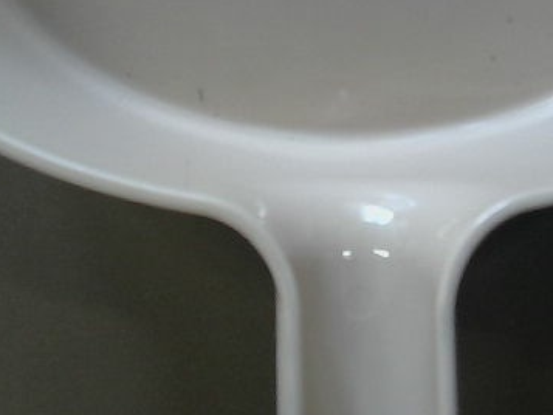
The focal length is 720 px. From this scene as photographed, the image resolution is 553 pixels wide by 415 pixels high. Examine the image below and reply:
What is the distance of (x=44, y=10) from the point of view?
0.604 ft

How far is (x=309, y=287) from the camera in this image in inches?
5.36

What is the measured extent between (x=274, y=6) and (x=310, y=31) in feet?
0.036

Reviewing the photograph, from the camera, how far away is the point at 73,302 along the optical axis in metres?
0.189

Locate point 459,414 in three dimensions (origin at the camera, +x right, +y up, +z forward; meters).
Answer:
(0.048, -0.055, 0.189)

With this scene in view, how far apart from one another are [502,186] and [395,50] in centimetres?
4.6

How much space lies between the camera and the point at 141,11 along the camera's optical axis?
18.4 cm

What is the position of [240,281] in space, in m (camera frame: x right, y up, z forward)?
(-0.009, -0.019, 0.188)

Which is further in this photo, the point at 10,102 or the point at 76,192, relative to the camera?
the point at 76,192

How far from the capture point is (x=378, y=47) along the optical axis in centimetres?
18.3

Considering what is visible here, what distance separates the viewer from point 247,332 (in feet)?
0.621

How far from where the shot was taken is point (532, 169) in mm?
166

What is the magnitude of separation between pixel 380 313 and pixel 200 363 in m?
0.072

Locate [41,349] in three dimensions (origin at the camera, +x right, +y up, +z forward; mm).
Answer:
(-61, -37, 191)

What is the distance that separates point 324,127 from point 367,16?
1.19 inches

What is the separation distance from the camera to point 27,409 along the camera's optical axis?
0.192 m

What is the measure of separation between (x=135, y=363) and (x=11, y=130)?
2.72 inches

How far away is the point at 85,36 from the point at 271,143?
0.177ft

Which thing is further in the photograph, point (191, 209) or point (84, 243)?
point (84, 243)

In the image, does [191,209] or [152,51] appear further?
[152,51]

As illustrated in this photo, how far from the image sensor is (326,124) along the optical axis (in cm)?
18.5
